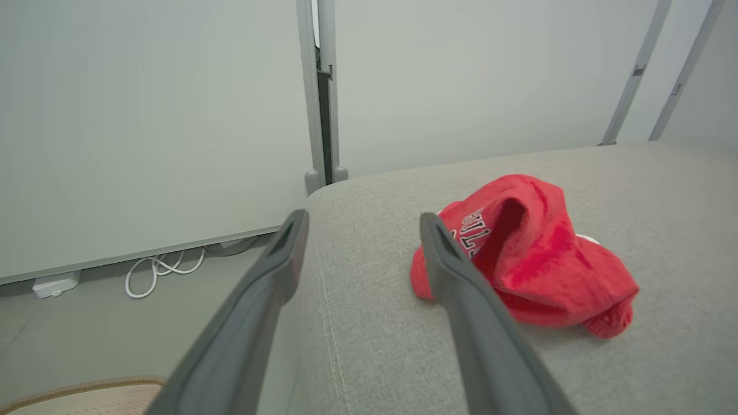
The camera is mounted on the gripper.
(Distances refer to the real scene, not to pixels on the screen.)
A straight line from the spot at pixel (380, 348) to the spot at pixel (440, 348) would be 4.9 centimetres long.
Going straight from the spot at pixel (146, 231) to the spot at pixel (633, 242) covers 95.5 centimetres.
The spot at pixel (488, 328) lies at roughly 6.4 centimetres from the camera.
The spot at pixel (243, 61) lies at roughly 58.2 centimetres from the camera.
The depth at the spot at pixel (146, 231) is 70.0 centimetres.
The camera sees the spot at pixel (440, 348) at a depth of 22.1 centimetres.
